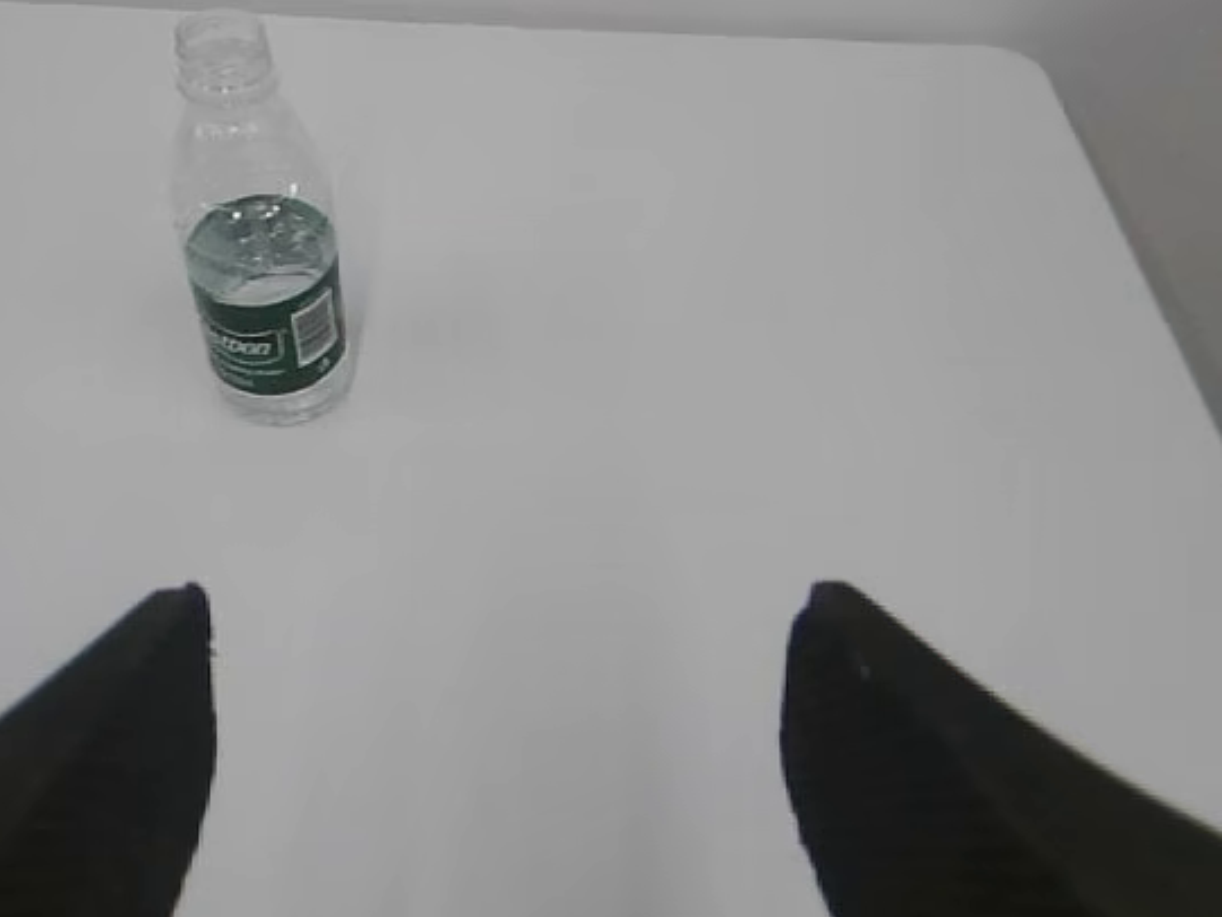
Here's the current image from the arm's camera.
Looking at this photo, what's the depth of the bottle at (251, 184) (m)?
Relative to the camera, the bottle at (251, 184) sits at a depth of 0.388 m.
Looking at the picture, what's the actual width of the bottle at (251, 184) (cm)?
Width-wise, the bottle at (251, 184) comes in at 5.5 cm.
